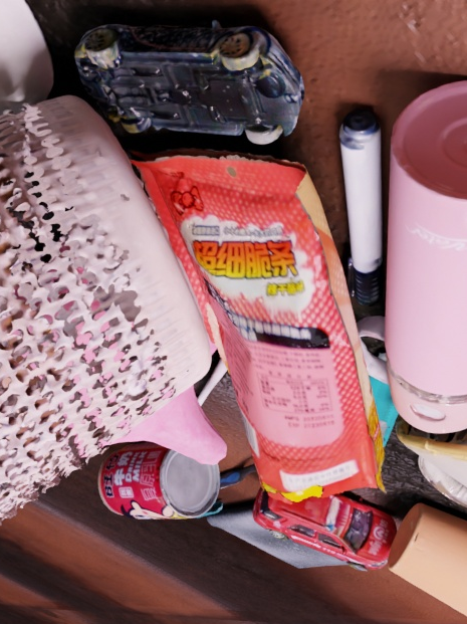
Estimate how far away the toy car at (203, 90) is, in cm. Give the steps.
Edge pixels: (77, 70), (304, 88)
Actual span across the view ≈ 9.7 cm
Span in the image = √((304 − 77)² + (88 − 70)²) = 228 px
Focal length ≈ 920 px
Distance from the camera = focal length × actual span ÷ span in the image = 920 × 9.7 ÷ 228 = 39.1 cm
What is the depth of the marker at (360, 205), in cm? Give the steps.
Edge pixels: (359, 108), (367, 306)
Actual span across the view ≈ 9.6 cm
Span in the image = √((367 − 359)² + (306 − 108)²) = 198 px
Distance from the camera = focal length × actual span ÷ span in the image = 920 × 9.6 ÷ 198 = 44.6 cm
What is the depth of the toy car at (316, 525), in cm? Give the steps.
Edge pixels: (256, 497), (391, 547)
Actual span across the view ≈ 11.9 cm
Span in the image = √((391 − 256)² + (547 − 497)²) = 144 px
Distance from the camera = focal length × actual span ÷ span in the image = 920 × 11.9 ÷ 144 = 76.0 cm
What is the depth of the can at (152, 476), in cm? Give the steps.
Edge pixels: (98, 473), (217, 499)
Actual span across the view ≈ 10.5 cm
Span in the image = √((217 − 98)² + (499 − 473)²) = 122 px
Distance from the camera = focal length × actual span ÷ span in the image = 920 × 10.5 ÷ 122 = 79.2 cm
